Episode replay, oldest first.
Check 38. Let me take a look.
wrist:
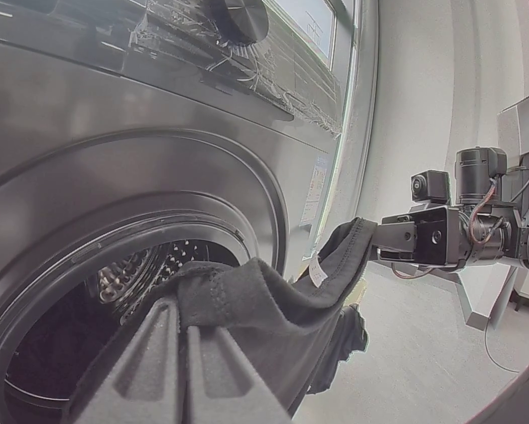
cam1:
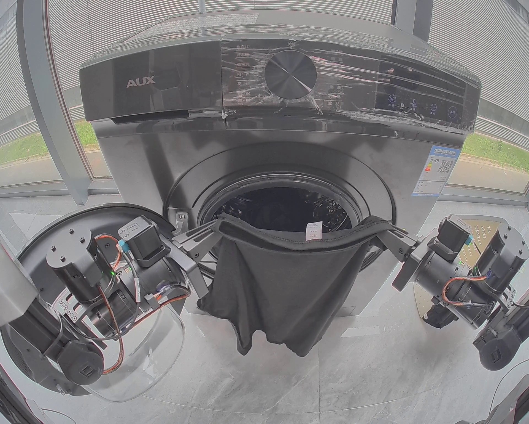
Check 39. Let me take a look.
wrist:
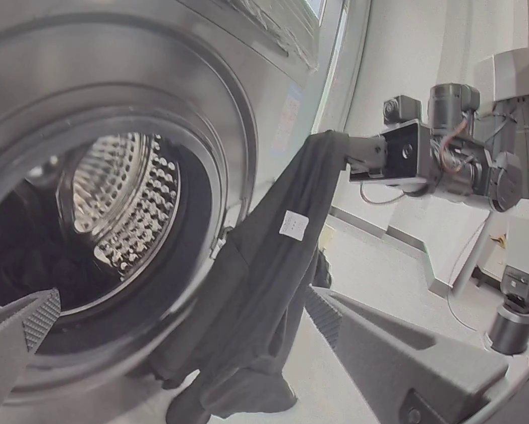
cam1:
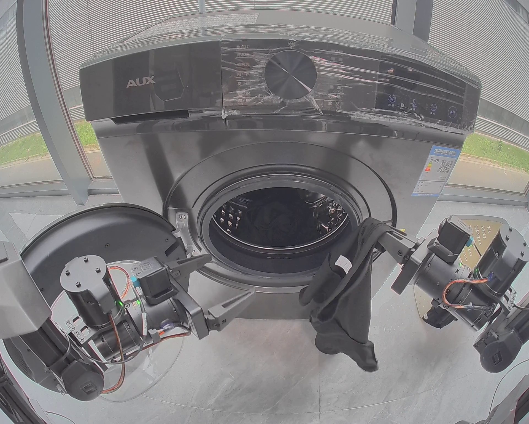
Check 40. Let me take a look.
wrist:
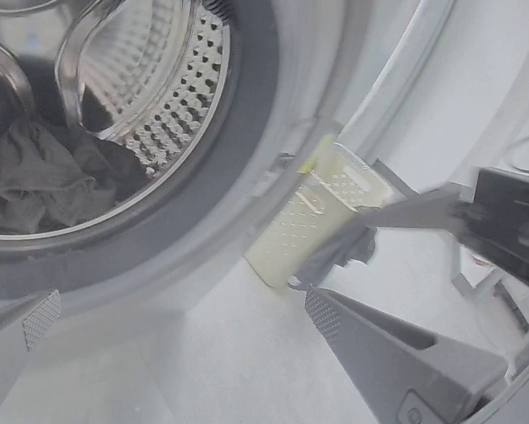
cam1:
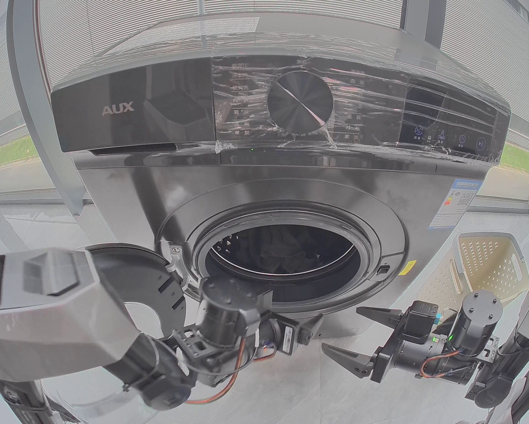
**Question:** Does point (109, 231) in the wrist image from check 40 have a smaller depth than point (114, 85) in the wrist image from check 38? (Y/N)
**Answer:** N

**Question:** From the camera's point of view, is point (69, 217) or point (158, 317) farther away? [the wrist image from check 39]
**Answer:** point (69, 217)

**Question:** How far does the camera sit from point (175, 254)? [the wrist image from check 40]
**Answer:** ~9.8 inches

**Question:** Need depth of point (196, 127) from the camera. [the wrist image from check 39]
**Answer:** ~9.6 inches

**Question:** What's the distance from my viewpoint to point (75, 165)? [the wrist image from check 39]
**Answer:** ~15.7 inches

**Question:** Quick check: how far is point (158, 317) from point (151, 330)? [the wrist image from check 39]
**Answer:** ~1.3 inches

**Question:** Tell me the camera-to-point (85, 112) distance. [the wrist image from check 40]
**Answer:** ~13.0 inches

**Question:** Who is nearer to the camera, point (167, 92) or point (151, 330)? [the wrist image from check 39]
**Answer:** point (167, 92)

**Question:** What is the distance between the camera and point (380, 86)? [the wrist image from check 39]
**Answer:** ~83.9 inches

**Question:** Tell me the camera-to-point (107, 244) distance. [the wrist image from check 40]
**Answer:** ~9.8 inches

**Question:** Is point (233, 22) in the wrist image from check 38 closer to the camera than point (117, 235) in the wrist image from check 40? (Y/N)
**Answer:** Y

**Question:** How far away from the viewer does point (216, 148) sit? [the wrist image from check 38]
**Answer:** ~8.2 inches

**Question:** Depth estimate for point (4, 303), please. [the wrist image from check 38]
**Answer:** ~4.1 inches

